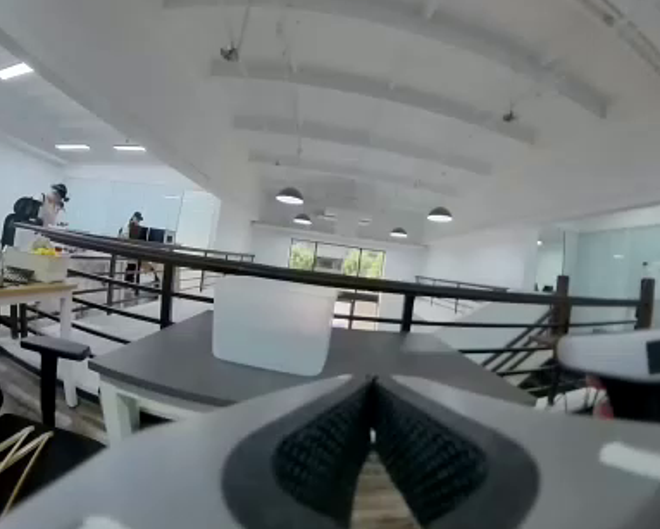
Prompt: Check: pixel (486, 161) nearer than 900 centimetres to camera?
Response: Yes

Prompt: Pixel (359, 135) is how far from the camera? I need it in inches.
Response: About 196.5 inches from the camera.

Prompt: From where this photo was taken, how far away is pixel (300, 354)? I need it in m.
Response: It's roughly 0.724 metres from the lens.

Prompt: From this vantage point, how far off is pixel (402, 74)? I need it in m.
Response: Pixel (402, 74) sits about 3.129 metres away.

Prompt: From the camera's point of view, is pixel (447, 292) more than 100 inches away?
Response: No

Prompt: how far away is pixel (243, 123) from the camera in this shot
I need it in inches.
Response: That's 192.7 inches.

